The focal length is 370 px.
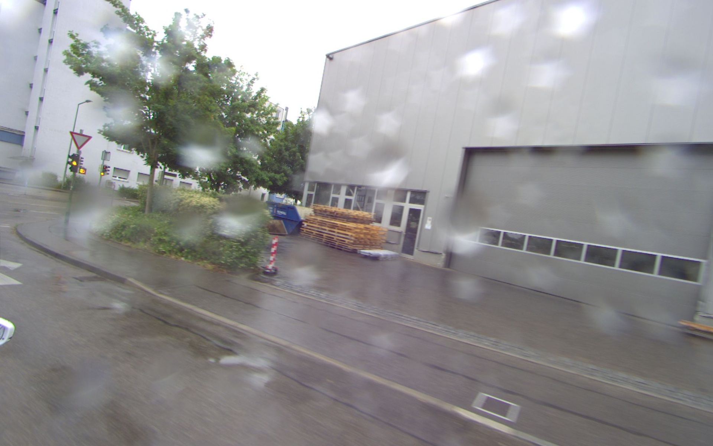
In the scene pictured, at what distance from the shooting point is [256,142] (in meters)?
27.1

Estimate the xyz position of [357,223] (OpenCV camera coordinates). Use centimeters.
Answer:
(-4, -43, 1648)

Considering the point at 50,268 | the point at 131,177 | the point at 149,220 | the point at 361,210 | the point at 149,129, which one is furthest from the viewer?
the point at 131,177

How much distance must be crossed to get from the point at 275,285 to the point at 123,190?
39773 millimetres

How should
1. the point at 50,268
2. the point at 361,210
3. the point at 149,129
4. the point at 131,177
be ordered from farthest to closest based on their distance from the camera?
the point at 131,177, the point at 361,210, the point at 149,129, the point at 50,268

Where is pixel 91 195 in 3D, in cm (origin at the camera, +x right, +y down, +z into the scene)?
(-2624, -358, 3614)

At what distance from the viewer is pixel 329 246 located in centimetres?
1668

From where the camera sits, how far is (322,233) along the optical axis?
17.2m

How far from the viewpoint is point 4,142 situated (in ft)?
122

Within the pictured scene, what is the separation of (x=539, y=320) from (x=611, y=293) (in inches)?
211

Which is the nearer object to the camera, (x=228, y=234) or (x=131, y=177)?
(x=228, y=234)

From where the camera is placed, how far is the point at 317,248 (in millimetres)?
15517

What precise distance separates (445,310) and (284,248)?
7178 millimetres

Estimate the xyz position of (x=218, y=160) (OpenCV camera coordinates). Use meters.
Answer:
(-8.43, -4.18, 22.05)

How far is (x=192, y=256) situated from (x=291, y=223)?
10.1m

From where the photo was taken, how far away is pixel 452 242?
1581 cm

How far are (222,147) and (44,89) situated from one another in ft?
93.5

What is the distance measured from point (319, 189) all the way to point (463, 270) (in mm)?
14658

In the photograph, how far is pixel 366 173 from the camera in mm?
19672

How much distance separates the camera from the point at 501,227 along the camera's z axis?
14415mm

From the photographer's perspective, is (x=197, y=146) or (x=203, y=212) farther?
(x=197, y=146)

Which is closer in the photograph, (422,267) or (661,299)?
(661,299)

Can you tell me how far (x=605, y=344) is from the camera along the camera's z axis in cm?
685
